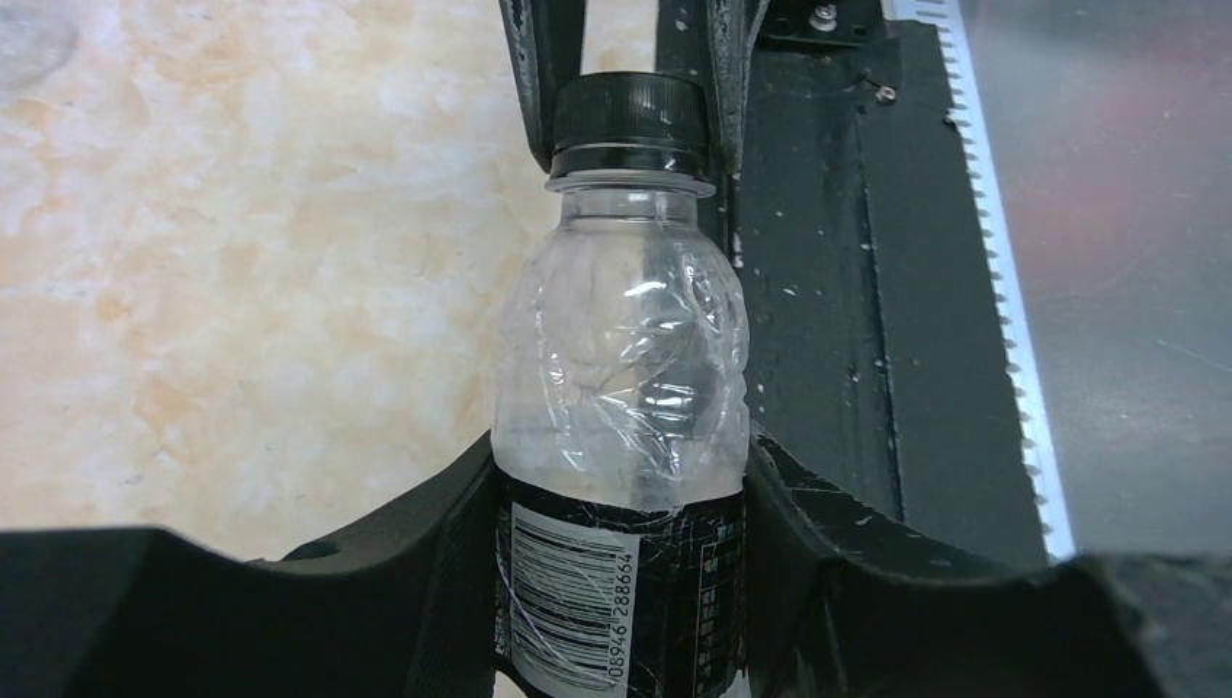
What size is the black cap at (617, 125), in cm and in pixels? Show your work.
True span ≈ 2.7 cm
Edges: (554, 125), (706, 125)
Apparent span = 706 − 554 = 152 px
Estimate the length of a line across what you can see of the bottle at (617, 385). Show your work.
True span ≈ 4.4 cm
Edges: (496, 385), (744, 385)
Apparent span = 744 − 496 = 248 px
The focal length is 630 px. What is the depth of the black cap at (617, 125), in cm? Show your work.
Depth = focal length × true span / apparent span = 630 × 2.7 / 152 = 11.2 cm
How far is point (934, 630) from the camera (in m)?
0.05
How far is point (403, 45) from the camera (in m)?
0.31
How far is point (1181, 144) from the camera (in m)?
0.32
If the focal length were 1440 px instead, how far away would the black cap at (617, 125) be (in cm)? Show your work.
Depth = focal length × true span / apparent span = 1440 × 2.7 / 152 = 25.6 cm
